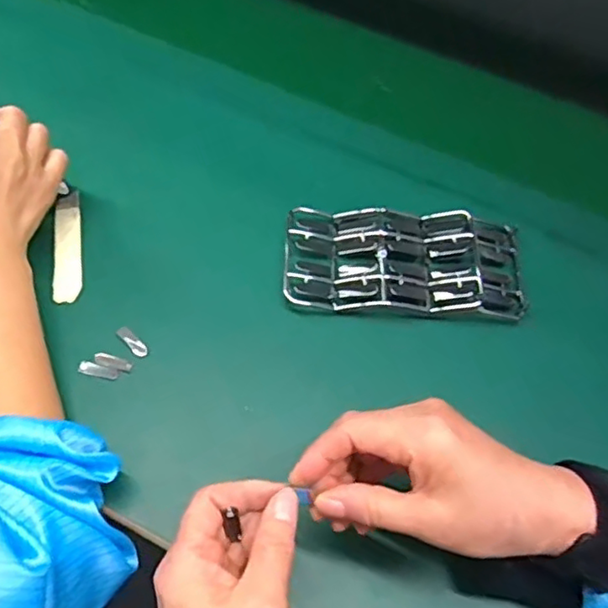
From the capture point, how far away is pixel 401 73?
693 millimetres

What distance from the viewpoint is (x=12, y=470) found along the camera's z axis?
331 mm

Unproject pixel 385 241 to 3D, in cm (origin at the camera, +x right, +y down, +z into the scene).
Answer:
(6.4, -4.9, 48.3)

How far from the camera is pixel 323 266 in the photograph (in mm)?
477

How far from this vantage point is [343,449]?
1.015ft

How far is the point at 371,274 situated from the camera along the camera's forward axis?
18.43 inches

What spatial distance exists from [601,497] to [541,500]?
3.3 cm

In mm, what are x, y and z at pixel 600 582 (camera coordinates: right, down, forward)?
(148, 139, 307)

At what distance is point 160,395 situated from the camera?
0.44m

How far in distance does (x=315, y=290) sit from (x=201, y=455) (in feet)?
0.48

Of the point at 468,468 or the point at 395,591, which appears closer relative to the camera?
the point at 468,468

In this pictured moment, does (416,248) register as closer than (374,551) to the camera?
No

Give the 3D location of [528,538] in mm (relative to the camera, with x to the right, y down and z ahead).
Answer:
(109, 114, 298)

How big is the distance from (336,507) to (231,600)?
2.72 inches

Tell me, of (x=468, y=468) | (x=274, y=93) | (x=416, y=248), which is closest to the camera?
(x=468, y=468)

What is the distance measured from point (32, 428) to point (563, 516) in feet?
0.93

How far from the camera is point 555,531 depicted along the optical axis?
302mm

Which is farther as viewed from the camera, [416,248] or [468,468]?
[416,248]

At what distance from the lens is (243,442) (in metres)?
0.45

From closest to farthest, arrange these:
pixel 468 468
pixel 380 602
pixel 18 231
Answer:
pixel 468 468, pixel 380 602, pixel 18 231

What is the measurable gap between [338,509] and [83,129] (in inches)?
16.16

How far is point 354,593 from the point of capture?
37.1 cm

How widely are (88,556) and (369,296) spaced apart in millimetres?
251
